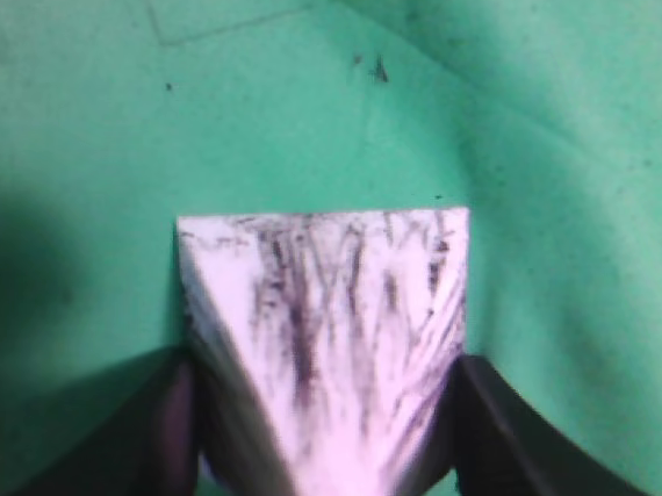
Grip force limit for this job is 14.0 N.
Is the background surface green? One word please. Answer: Yes
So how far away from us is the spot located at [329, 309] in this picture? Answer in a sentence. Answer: Measured from the camera, the spot located at [329, 309] is 0.100 meters away.
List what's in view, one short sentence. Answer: A pale piece with dark streaks, dark gripper fingers and a green surface with dark specks.
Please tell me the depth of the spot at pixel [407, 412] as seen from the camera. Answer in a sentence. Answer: The spot at pixel [407, 412] has a depth from the camera of 0.101 meters.
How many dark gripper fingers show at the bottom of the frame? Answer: Two
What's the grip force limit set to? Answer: 14.0 N
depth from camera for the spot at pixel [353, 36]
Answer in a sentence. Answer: The camera is separated from the spot at pixel [353, 36] by 0.113 meters.
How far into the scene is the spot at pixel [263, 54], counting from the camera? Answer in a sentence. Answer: From the lens, the spot at pixel [263, 54] is about 0.114 meters away.
